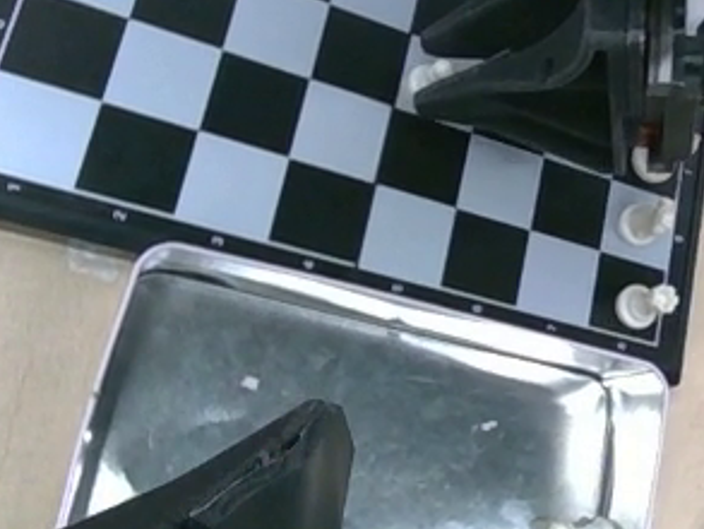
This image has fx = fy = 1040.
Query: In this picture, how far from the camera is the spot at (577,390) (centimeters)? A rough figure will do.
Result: 41
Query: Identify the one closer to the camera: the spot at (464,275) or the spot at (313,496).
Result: spot at (313,496)
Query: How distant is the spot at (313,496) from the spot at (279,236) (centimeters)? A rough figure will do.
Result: 25
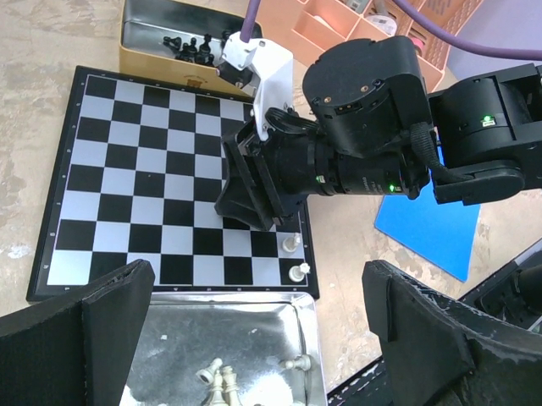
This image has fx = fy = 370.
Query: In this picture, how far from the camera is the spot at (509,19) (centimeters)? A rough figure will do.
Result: 70
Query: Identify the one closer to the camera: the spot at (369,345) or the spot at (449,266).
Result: spot at (369,345)
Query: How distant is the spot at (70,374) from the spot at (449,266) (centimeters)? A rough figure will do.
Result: 53
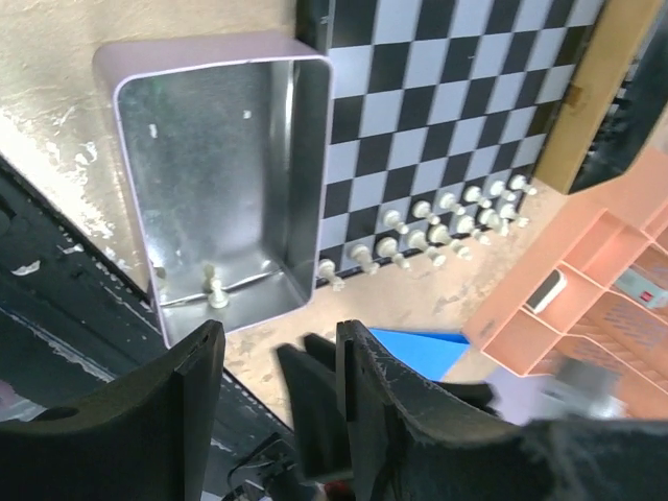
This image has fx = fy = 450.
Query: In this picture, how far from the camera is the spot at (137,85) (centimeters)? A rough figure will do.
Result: 23
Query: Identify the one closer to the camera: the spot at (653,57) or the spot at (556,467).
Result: spot at (556,467)
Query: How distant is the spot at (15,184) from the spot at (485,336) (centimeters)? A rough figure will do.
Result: 58
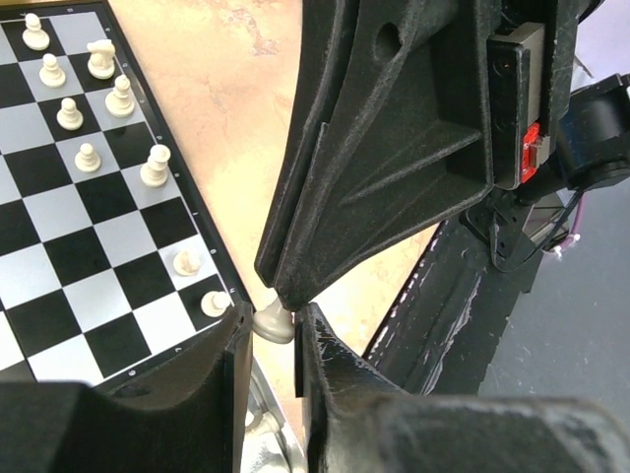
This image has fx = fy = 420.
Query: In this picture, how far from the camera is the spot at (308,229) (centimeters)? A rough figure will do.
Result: 12
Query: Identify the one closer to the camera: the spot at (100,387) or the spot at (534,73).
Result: spot at (534,73)
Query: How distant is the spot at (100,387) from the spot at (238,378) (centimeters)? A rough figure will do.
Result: 20
